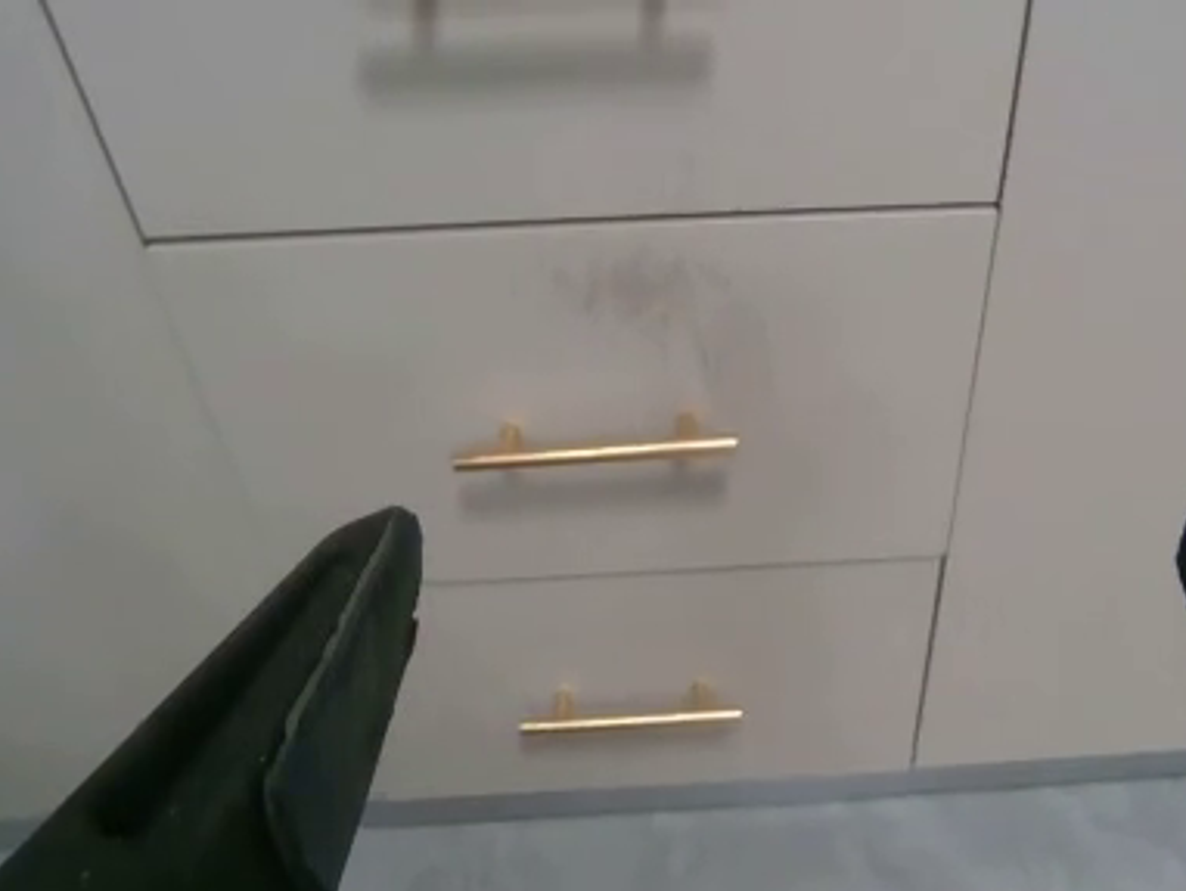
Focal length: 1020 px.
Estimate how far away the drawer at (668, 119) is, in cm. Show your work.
Actual span ~ 38.8 cm
Endpoints: (97, 119), (1007, 119)
Span in pixels = 1007 - 97 = 910 px
Distance = focal length * actual span / span in pixels = 1020 * 38.8 / 910 = 43.5 cm
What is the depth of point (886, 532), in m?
0.61
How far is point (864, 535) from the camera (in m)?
0.61
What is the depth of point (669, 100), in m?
0.43
